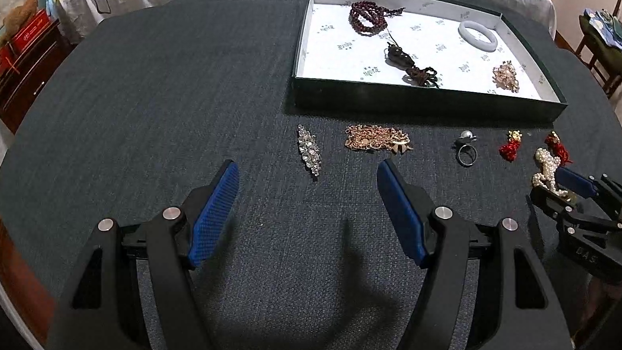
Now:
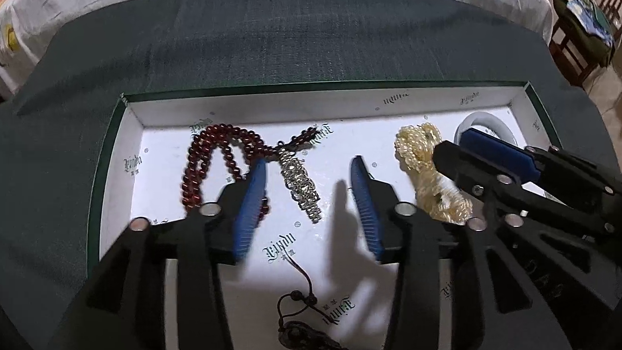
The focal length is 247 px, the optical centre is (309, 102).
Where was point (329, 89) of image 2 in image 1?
out of view
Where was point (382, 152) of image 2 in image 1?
[423, 23]
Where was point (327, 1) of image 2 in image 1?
out of view
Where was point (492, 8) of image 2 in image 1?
[501, 2]
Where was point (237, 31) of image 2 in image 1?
out of view
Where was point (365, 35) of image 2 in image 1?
out of view
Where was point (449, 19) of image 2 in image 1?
[465, 0]
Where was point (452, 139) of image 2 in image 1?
[458, 29]
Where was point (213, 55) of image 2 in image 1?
out of view
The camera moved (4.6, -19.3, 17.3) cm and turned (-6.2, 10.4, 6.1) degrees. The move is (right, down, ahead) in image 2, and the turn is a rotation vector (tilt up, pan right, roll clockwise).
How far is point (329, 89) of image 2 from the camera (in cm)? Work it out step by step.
Same point in image 1: out of view, so can't triangulate
Estimated depth ~ 13.9 cm
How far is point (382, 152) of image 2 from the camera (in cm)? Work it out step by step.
Same point in image 1: (423, 23)
Lens distortion: too large to triangulate
Estimated depth ~ 14.9 cm
